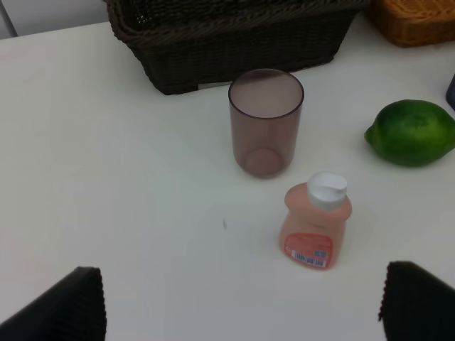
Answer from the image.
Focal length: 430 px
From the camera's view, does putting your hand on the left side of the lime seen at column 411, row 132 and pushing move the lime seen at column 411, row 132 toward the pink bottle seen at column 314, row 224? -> no
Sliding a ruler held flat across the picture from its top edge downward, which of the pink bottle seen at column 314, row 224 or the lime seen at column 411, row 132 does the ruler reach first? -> the lime
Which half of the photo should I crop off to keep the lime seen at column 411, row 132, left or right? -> left
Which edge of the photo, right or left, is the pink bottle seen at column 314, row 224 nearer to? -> right
